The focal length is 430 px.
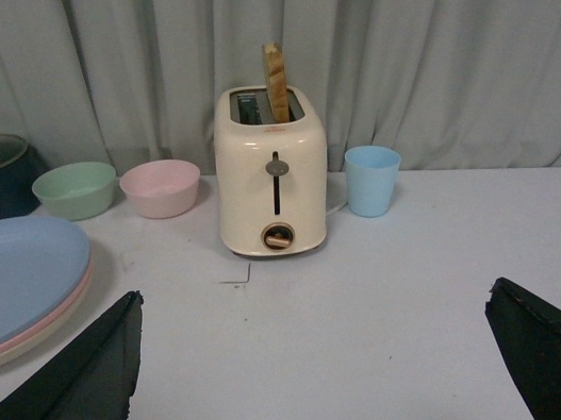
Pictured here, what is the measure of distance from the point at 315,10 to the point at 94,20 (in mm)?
303

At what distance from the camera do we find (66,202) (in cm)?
58.8

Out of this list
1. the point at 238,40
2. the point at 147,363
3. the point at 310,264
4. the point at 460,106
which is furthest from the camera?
the point at 460,106

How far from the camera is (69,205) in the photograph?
23.31 inches

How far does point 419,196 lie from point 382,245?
15.2 cm

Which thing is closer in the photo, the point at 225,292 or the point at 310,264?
the point at 225,292

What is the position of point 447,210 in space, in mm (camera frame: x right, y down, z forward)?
(244, 0, 628)

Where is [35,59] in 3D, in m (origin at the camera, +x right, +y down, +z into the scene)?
(-0.347, -0.215, 0.578)

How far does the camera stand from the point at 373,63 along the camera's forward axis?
607 mm

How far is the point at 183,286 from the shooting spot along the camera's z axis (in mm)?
484

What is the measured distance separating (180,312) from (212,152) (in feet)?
1.030

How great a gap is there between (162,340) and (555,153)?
27.15 inches

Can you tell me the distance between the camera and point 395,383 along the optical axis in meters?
0.379

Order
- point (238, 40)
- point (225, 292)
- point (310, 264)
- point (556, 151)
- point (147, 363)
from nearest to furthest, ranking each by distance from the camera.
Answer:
point (147, 363) < point (225, 292) < point (310, 264) < point (238, 40) < point (556, 151)

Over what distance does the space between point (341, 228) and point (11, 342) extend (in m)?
0.403

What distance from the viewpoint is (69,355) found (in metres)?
0.076

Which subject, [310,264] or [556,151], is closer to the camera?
[310,264]

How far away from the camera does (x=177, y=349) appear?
405 mm

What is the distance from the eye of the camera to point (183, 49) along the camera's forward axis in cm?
58.1

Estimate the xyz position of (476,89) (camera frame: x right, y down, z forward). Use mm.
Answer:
(293, -181, 639)

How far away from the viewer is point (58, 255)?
51.5 cm

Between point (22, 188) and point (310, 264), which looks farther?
point (22, 188)
